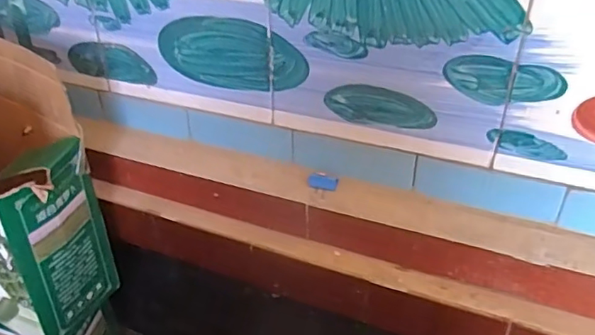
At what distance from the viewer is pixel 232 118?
2.222 feet

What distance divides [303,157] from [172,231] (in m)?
0.207

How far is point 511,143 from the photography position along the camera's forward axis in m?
0.557

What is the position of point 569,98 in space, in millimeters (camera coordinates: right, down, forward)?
(241, -61, 513)

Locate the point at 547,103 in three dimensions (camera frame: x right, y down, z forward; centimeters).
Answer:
(22.8, -5.8, 52.4)

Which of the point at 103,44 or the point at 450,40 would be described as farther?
the point at 103,44

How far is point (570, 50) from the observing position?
489 millimetres

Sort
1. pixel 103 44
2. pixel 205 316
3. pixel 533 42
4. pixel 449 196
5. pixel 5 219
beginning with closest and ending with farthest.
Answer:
1. pixel 533 42
2. pixel 5 219
3. pixel 449 196
4. pixel 103 44
5. pixel 205 316

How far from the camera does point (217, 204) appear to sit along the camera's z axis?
69.6 cm

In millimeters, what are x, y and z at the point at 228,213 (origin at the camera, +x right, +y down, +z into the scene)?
(-90, 59, 696)

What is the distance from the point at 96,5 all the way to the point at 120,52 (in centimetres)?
6.2

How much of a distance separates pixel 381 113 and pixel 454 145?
3.17 inches

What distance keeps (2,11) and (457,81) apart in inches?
23.53

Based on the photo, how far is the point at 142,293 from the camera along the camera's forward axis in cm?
87.1

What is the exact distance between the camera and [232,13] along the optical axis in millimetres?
594

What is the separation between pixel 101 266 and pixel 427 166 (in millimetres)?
439

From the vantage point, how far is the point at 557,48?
0.491 meters

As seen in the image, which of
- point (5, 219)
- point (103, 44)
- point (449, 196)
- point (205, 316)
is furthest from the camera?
point (205, 316)

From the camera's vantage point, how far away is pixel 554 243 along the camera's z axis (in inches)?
22.45

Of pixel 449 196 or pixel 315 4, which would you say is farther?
pixel 449 196

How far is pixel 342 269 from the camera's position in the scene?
63.7cm

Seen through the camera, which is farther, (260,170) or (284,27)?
(260,170)

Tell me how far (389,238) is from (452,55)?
0.200 m
